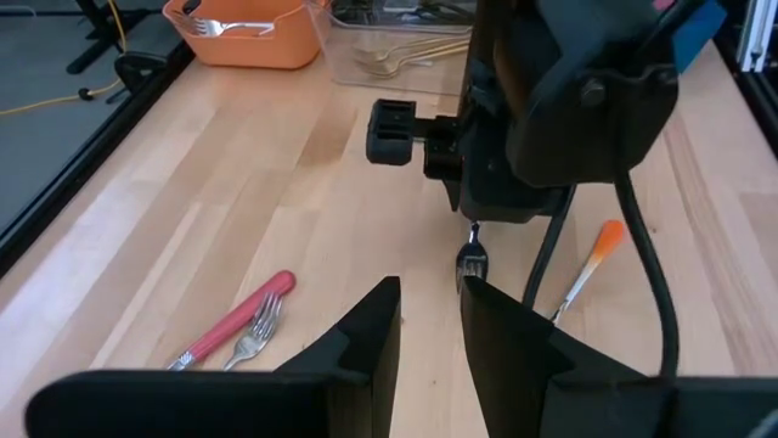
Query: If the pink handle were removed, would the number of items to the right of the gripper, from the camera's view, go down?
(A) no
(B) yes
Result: A
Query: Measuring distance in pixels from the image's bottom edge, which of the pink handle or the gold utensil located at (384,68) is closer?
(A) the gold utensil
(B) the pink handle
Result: B
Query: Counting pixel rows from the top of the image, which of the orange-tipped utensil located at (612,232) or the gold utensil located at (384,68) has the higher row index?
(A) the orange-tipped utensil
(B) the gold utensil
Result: A
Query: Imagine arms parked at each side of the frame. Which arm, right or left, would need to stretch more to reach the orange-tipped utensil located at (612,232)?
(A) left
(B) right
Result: A
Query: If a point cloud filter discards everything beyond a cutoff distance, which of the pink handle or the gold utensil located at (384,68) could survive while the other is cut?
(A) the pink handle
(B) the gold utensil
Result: A
